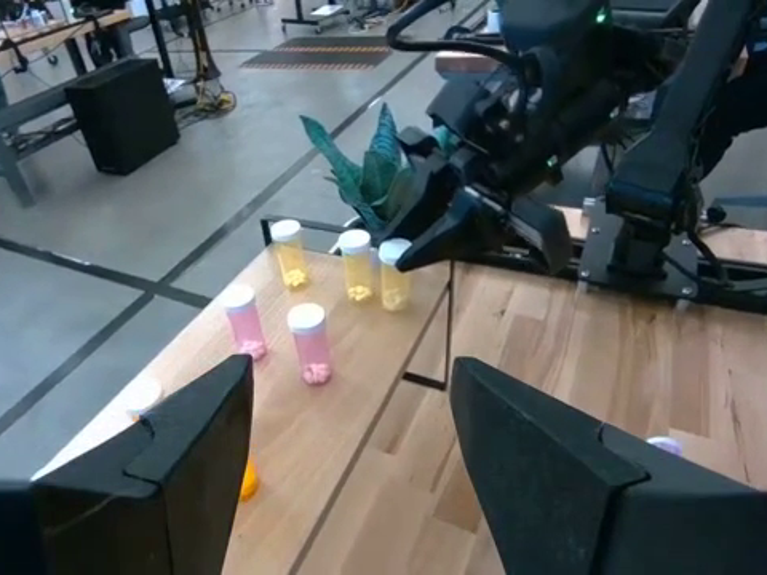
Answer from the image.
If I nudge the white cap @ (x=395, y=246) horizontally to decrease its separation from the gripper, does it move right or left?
Left.
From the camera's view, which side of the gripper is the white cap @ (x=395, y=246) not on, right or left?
Left.
